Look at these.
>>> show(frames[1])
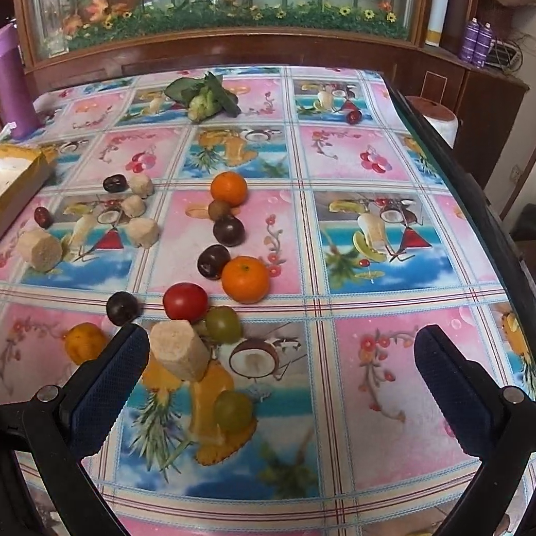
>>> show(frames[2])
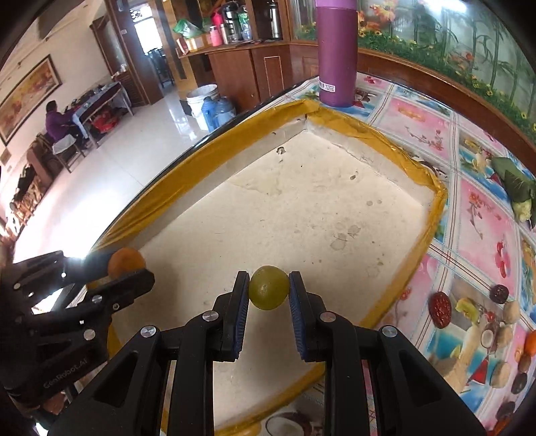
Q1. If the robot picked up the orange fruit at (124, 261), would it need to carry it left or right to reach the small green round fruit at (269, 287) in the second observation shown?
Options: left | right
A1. right

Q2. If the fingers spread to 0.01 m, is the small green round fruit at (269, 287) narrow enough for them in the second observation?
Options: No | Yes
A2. No

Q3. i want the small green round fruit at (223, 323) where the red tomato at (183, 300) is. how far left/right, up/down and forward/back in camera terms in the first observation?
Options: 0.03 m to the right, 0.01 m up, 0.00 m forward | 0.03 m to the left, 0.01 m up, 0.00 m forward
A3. 0.03 m to the left, 0.01 m up, 0.00 m forward

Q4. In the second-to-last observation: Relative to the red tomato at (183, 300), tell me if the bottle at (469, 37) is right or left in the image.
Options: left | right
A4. right

